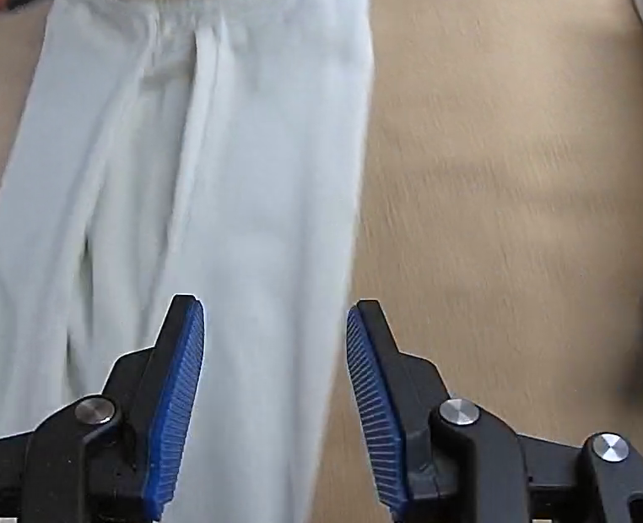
### depth of the tan-covered bed near (x=503, y=172)
Measure in centimeters. No need to be exact.
22 centimetres

### What's the straight distance from the spot at (x=299, y=482) over to the tan-covered bed near (x=503, y=172)? Measure in centimeters. No need to be exact.
15 centimetres

### Measure how far the spot at (x=224, y=40) and the spot at (x=223, y=446) are from each other. Measure in centimeters. No need to be exact.
22 centimetres

### i need the depth for the spot at (x=99, y=202)
Measure in centimeters. No need to be exact.
25 centimetres

